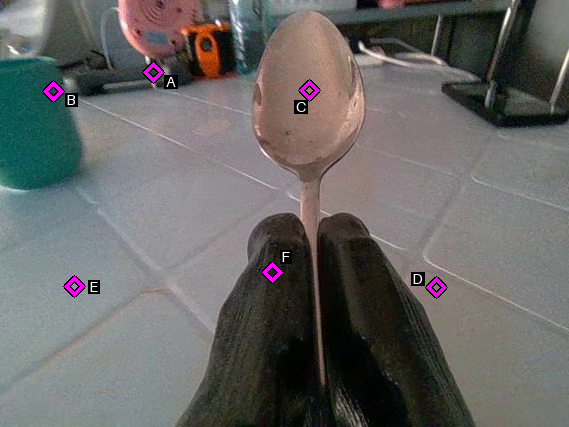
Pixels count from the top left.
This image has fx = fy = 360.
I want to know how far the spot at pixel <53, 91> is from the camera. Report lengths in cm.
26.7cm
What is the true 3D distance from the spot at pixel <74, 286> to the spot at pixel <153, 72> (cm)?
47.7cm
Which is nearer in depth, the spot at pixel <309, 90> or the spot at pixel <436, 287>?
the spot at pixel <309, 90>
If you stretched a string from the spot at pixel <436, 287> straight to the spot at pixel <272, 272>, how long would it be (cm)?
12.8cm
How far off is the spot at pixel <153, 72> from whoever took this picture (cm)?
57.3cm
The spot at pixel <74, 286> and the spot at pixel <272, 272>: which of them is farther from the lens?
the spot at pixel <74, 286>
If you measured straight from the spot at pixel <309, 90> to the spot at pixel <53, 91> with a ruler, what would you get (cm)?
23.5cm
